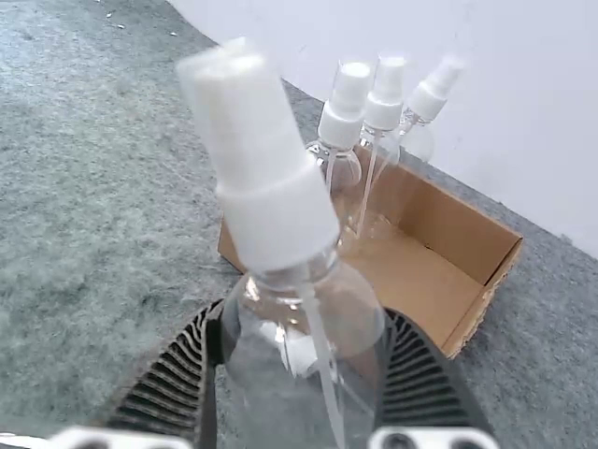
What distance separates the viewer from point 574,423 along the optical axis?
0.855 ft

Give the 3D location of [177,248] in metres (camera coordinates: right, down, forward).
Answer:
(-0.090, 0.016, 0.289)

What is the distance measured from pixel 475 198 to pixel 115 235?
1.146ft

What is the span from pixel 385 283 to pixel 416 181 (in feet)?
0.288

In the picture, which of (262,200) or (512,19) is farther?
(512,19)

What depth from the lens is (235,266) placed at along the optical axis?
0.286 metres

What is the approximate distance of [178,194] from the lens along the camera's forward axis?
0.333 m

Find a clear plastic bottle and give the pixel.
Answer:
(301, 349)

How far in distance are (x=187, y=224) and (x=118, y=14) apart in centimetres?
42.7

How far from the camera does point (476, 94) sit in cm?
42.2

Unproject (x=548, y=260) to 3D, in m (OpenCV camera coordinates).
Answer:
(0.223, 0.033, 0.392)

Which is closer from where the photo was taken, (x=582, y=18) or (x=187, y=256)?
(x=187, y=256)

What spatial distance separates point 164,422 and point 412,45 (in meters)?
0.445

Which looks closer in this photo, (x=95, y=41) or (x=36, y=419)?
(x=36, y=419)

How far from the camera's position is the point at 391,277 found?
319 mm

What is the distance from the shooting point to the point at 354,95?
210 millimetres

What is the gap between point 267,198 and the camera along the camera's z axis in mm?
80

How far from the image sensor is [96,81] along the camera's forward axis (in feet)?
1.417
